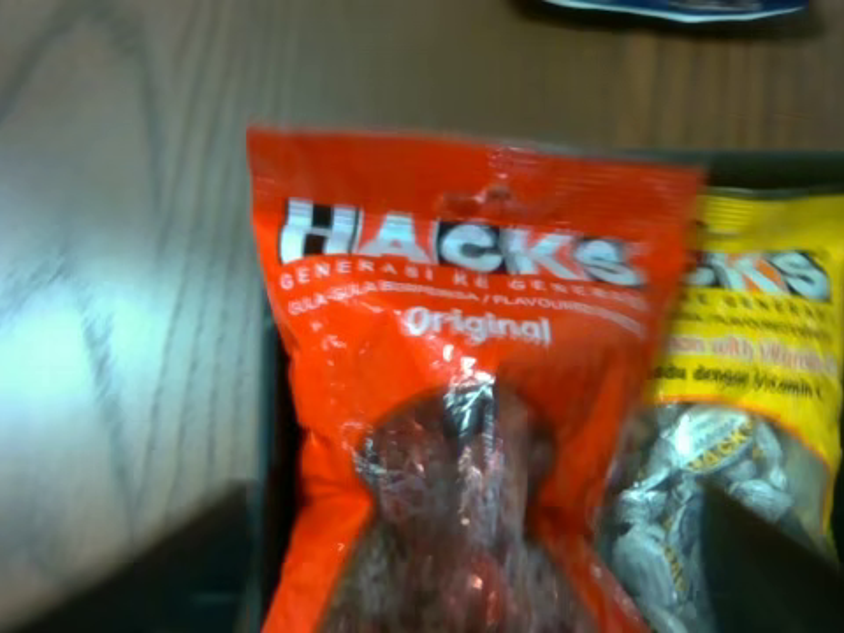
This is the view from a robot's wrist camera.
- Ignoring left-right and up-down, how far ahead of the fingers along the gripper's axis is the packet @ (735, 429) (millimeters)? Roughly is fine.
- Approximately 61 mm.
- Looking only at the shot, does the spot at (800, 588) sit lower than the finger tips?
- Yes.
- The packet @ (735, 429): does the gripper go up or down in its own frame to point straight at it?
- Down.
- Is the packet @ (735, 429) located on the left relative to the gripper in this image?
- No
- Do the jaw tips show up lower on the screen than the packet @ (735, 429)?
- Yes.
